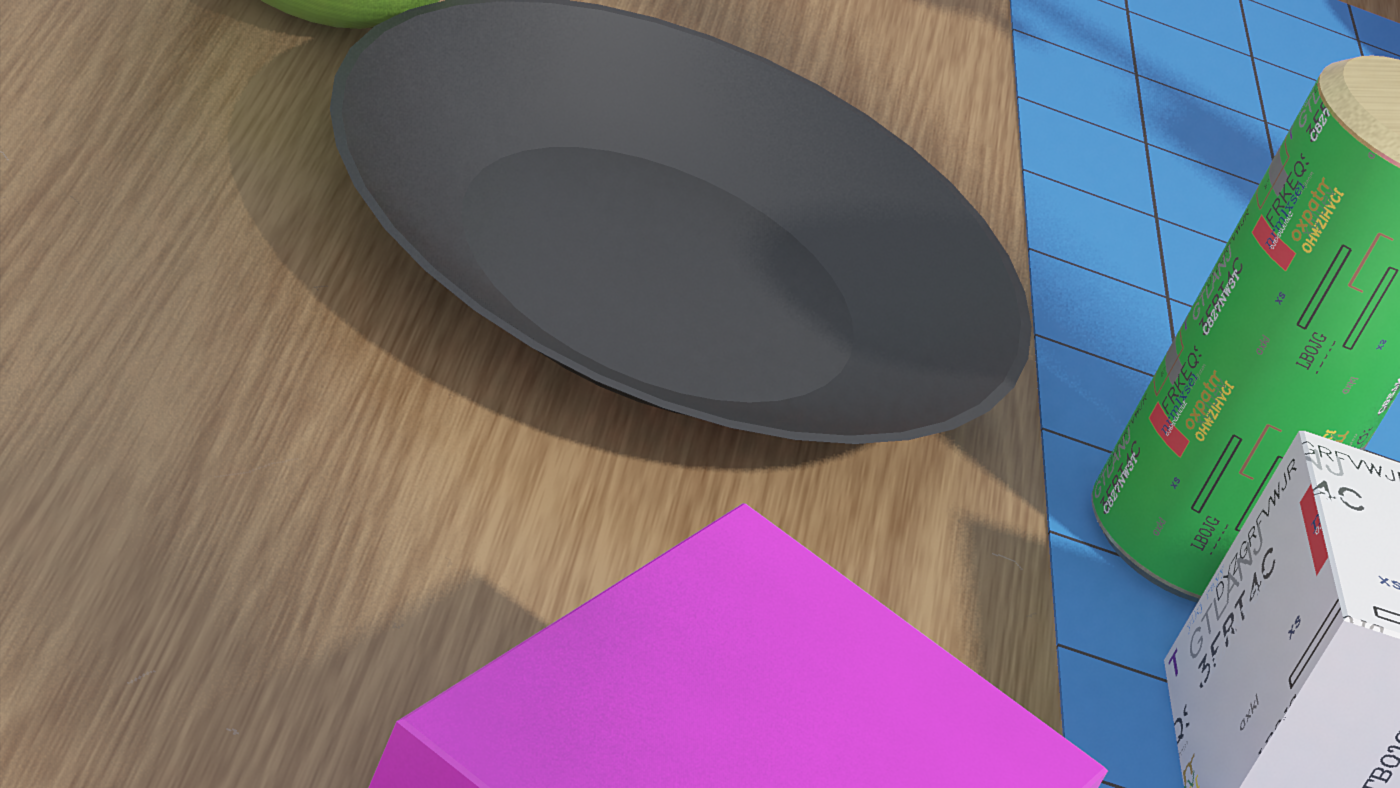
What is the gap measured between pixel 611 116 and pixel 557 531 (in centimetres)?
17.9

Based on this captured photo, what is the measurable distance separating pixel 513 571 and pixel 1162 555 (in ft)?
0.57

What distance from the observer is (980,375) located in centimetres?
79.9

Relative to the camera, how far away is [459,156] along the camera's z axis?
82.2 cm

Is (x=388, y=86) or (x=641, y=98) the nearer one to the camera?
(x=388, y=86)

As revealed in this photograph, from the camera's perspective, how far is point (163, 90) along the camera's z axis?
808 millimetres

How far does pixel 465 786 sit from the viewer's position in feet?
1.83

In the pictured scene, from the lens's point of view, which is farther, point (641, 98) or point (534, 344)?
point (641, 98)

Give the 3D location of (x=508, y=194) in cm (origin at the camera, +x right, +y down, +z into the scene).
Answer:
(-4.9, -5.1, 82.0)

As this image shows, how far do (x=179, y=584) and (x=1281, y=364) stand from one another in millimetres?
263

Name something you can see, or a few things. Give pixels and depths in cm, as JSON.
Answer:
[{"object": "plate", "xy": [681, 220], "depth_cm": 84.2}]

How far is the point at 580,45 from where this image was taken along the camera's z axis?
2.844ft

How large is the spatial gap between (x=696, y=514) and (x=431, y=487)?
0.07m

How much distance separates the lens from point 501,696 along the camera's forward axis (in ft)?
1.89

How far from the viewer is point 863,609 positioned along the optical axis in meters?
0.64

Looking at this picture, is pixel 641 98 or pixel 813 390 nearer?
pixel 813 390

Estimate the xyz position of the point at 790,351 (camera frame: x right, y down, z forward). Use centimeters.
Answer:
(2.3, -1.1, 80.9)

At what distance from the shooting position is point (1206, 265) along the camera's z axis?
93.8 cm
